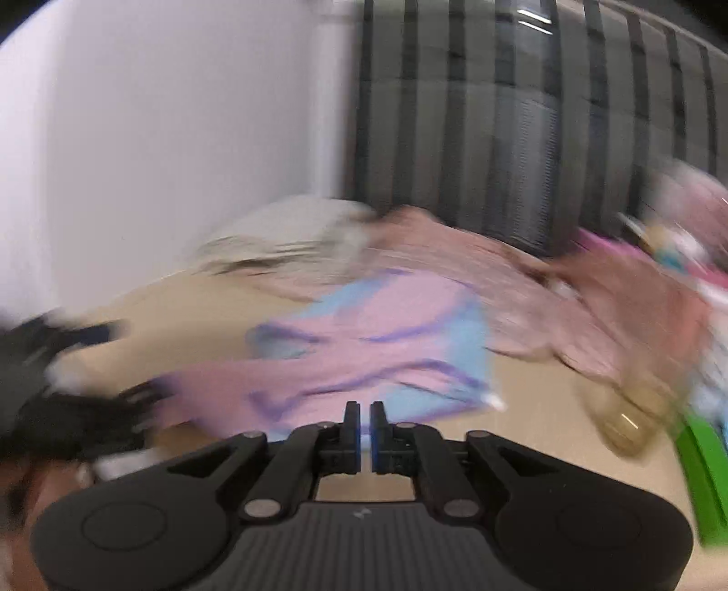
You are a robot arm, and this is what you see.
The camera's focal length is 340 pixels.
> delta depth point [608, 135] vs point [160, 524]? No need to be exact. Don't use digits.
Fifty-six centimetres.
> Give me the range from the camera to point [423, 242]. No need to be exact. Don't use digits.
Eighty-six centimetres.
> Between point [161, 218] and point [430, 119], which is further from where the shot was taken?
Point [430, 119].
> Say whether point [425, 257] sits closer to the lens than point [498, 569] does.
No.
